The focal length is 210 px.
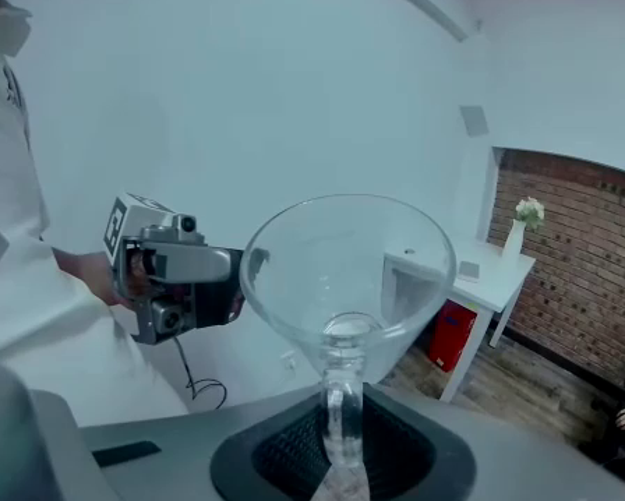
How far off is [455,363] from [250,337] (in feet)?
3.975

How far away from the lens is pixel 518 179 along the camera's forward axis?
0.953 meters

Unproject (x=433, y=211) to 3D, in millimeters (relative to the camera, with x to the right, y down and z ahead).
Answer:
(690, -243, 1086)

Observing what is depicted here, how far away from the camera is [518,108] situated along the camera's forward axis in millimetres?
766

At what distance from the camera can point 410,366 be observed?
111.4cm

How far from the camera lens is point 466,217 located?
3.884ft

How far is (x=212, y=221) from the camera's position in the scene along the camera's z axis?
630 mm

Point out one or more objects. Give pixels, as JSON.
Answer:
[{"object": "thin stem", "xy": [341, 422]}, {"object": "bowl", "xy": [349, 271]}]

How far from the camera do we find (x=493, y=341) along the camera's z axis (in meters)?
1.063

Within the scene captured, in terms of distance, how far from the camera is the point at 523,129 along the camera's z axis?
77.2 cm

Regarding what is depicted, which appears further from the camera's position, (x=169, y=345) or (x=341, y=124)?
(x=341, y=124)

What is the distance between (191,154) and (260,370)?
805mm

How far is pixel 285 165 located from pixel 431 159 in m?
0.795

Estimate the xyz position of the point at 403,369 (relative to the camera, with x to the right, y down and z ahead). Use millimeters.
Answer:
(558, 748, 1106)

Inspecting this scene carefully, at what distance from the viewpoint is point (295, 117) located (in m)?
0.646

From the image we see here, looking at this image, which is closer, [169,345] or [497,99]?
[169,345]

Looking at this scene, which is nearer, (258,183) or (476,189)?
(258,183)

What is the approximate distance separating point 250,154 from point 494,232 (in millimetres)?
1576
